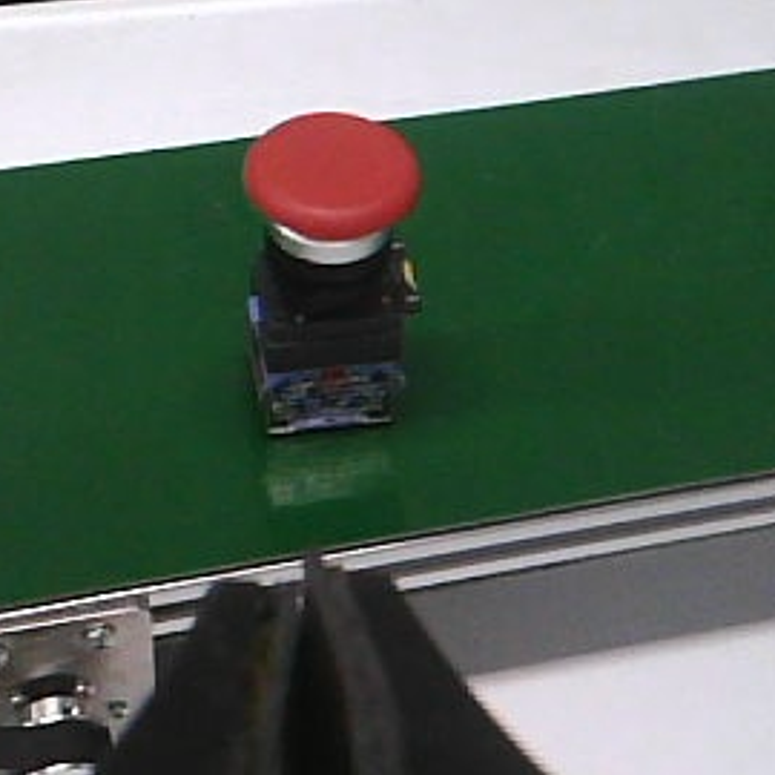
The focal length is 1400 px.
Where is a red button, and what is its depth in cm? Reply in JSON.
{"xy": [337, 179], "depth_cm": 28.9}
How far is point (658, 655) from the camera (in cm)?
38.6
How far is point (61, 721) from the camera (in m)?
0.322
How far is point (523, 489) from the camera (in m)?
0.338
